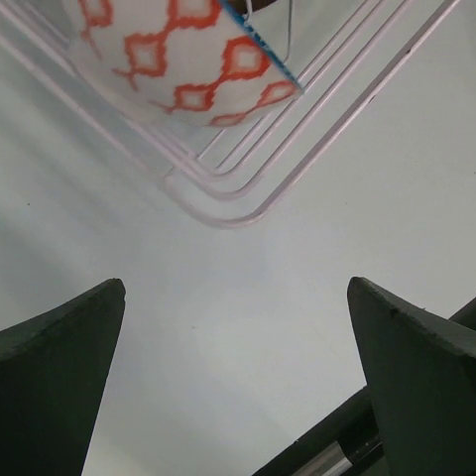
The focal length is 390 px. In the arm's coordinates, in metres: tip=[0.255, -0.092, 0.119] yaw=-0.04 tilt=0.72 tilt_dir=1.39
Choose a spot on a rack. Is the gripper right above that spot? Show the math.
Rack: pixel (226, 176)
Going straight down, the gripper lands at: (216, 239)
Error right in the image ≈ 0.006 m
Error up in the image ≈ 0.041 m
Image right, in the arm's axes = (cos(yaw), sin(yaw)) = (cos(-0.04), sin(-0.04)) = (0.999, -0.040)
Image up, in the arm's axes = (-sin(yaw), cos(yaw)) = (0.040, 0.999)
Move = error right · image right + error up · image up = 0.006 · (0.999, -0.040) + 0.041 · (0.040, 0.999) = (0.008, 0.041) m
Goal = tip + move = (0.255, -0.092) + (0.008, 0.041) = (0.263, -0.051) m
Distance to move = √(0.008² + 0.041²) = 0.042 m
Lined up (within 0.02 m)? 0.042 ≥ 0.02, so no
